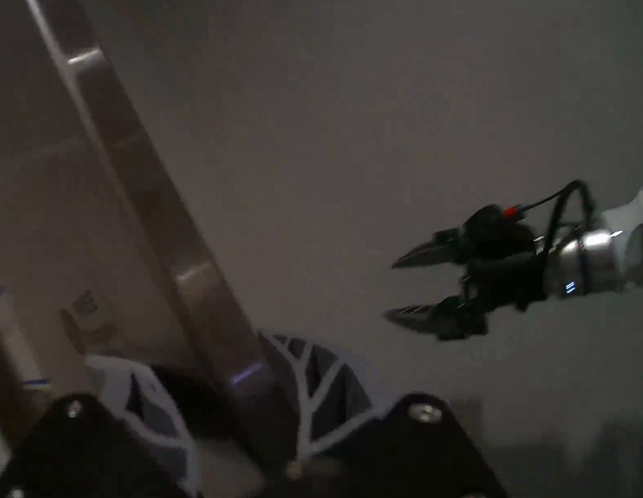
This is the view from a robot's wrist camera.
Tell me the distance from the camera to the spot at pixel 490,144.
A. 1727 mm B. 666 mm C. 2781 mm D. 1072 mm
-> B
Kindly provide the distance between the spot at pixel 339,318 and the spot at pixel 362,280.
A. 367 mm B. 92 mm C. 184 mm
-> B
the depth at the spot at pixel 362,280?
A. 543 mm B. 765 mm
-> B
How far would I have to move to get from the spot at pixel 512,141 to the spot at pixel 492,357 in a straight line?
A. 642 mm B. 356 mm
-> B
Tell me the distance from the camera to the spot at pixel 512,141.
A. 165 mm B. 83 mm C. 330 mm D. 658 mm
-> D
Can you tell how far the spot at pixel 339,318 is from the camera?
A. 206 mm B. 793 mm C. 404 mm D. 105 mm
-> B
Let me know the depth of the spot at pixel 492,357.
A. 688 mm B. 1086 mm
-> A
